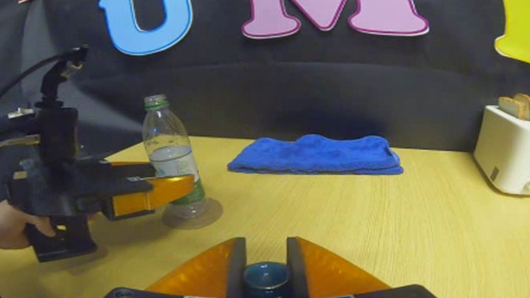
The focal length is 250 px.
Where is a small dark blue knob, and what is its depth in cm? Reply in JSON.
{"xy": [265, 279], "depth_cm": 10.1}
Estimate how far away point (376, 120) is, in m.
0.55
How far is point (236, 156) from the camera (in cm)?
61.8
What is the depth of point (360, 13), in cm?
41.5
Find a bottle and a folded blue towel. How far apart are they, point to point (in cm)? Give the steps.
Bottle: at (172, 155), depth: about 32.6 cm
Folded blue towel: at (317, 155), depth: about 53.7 cm
Gap in the image plane: about 23.7 cm
Depth gap = 53.7 - 32.6 = 21.1 cm
Total distance = sqrt(gap in the image plane^2 + depth gap^2) = sqrt(23.7^2 + 21.1^2) = 31.7 cm
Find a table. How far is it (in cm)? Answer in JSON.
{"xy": [432, 239], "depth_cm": 27.7}
